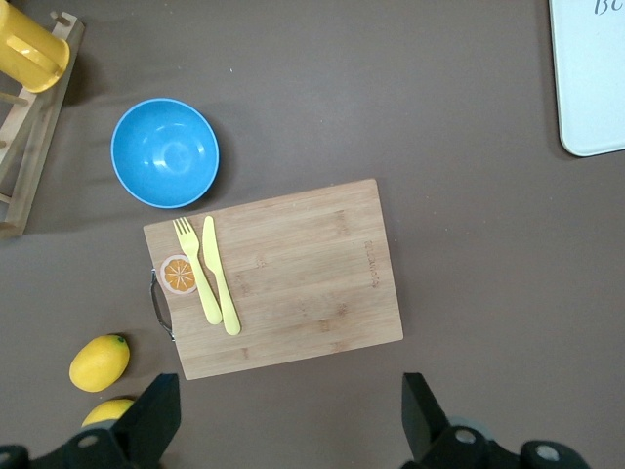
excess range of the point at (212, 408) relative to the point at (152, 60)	3.1 inches
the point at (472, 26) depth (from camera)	19.6 inches
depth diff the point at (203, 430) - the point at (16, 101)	5.6 inches
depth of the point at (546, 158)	20.6 inches
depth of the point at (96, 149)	20.4 inches
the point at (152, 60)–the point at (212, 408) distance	20.0 inches
